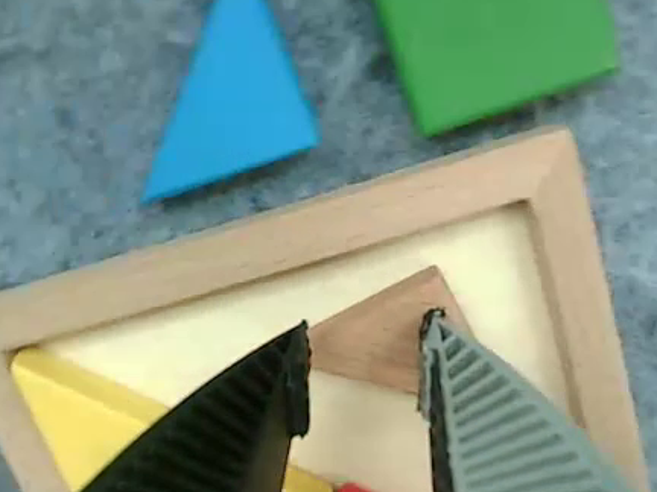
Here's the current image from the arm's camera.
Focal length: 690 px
Checking: how far is the blue triangle near (x=233, y=90) from my camera right now?
Options: 11.6 cm | 24.2 cm
11.6 cm
Quick check: how far is the brown triangle near (x=388, y=346) from the blue triangle near (x=233, y=90)?
Options: 3.2 cm | 5.5 cm
5.5 cm
What distance separates the tray near (x=256, y=242) from pixel (x=285, y=441)?
Options: 2.2 cm | 5.5 cm | 3.5 cm | 8.8 cm
3.5 cm
checking depth order, pixel (x=519, y=52) or the brown triangle near (x=388, y=346) nearer the camera?
Options: pixel (x=519, y=52) | the brown triangle near (x=388, y=346)
pixel (x=519, y=52)
Along the viewing direction, how far away is the tray near (x=256, y=242)?
Options: 26.9 cm | 12.4 cm | 18.2 cm | 8.4 cm
12.4 cm
I want to know how far pixel (x=309, y=190) is from pixel (x=408, y=219).
Options: 1.0 cm | 2.0 cm
2.0 cm
how far between pixel (x=519, y=52) and pixel (x=123, y=366)
Options: 14.3 cm | 9.5 cm | 21.6 cm
9.5 cm
